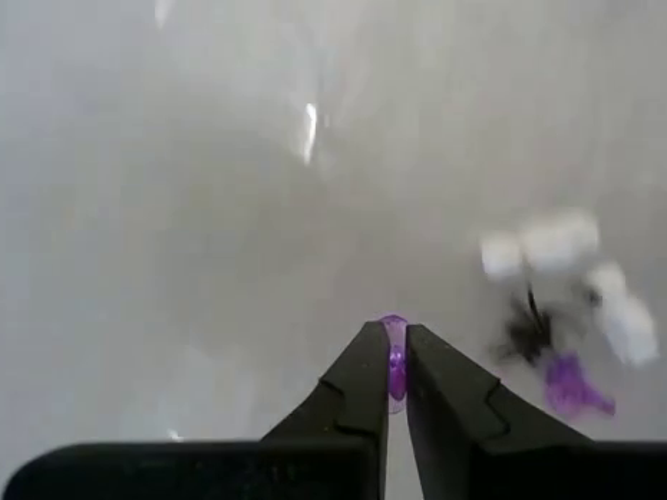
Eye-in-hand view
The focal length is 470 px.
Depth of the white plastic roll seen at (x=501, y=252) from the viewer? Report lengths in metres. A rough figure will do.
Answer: 0.14 m.
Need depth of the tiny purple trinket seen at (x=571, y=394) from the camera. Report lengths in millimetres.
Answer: 165 mm.
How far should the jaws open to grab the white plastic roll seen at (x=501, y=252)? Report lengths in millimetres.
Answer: That'd be about 12 mm.
